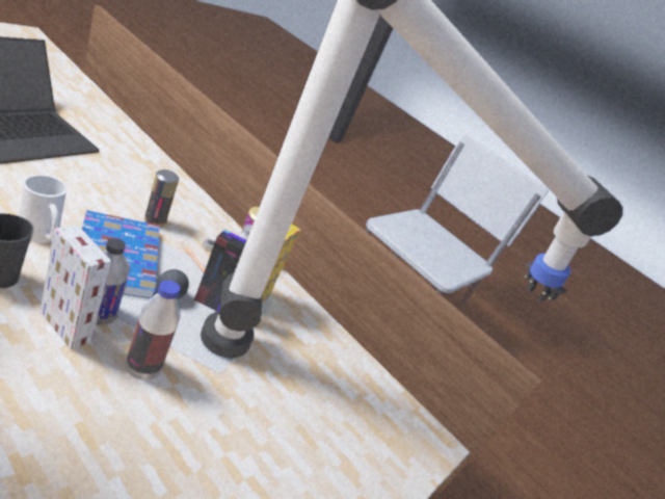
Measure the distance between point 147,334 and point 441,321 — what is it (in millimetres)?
720

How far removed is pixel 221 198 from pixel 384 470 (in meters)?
1.062

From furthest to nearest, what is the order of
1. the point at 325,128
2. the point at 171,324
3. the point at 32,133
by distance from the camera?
1. the point at 32,133
2. the point at 171,324
3. the point at 325,128

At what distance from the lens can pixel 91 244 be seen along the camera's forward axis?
32.72 inches

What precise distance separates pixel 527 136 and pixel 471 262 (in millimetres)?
1406

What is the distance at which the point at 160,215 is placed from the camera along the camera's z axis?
122.2cm

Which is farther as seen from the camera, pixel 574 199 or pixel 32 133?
pixel 32 133

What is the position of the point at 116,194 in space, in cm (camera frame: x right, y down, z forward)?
(-52.4, -13.3, 128.4)

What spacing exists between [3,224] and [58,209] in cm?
12.3

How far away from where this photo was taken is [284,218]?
863 millimetres

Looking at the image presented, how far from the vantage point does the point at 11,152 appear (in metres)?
1.229

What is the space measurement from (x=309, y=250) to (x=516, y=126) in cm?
82.4

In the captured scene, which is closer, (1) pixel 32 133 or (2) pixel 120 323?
(2) pixel 120 323

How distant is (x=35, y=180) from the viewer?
1.036 metres

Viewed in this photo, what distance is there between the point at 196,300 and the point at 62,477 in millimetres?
436

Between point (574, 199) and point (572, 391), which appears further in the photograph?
point (572, 391)

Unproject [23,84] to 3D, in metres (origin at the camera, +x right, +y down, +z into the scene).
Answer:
(-0.803, -0.428, 1.373)

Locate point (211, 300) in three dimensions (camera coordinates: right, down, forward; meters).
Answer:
(-0.248, 0.106, 1.085)

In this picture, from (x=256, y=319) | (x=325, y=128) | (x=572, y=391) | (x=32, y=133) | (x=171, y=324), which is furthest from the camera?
(x=572, y=391)

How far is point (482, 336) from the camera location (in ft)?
4.023

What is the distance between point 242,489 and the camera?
0.808 meters

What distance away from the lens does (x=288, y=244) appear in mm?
1093

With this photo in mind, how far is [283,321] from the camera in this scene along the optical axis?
1159 millimetres
